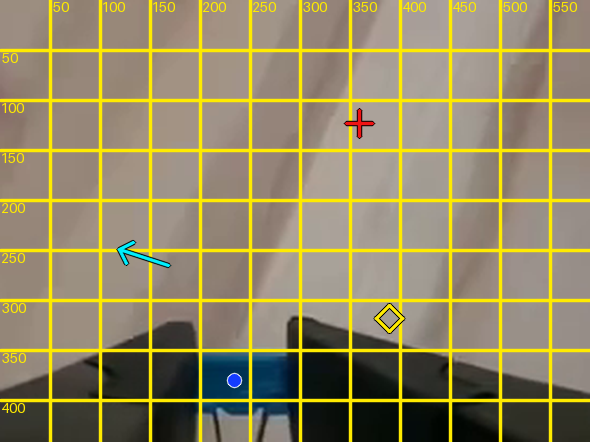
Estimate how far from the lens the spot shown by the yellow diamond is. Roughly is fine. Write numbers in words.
sixteen centimetres

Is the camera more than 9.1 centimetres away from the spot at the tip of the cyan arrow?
yes

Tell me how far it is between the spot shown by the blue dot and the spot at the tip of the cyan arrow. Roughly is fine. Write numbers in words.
six centimetres

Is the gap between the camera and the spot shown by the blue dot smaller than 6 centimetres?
no

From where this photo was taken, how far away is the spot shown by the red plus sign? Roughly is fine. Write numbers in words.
seventeen centimetres

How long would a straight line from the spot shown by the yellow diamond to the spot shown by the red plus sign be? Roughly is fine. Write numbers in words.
five centimetres

